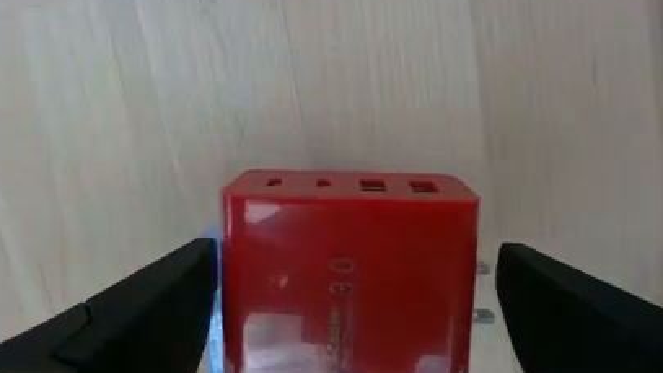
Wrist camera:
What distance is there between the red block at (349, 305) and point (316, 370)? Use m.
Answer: It's about 0.014 m.
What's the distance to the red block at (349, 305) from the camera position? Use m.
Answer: The depth is 0.094 m.
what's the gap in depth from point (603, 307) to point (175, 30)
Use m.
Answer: Roughly 0.061 m.
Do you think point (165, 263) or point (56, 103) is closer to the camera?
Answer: Point (165, 263) is closer to the camera.
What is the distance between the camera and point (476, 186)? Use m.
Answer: Around 0.144 m.
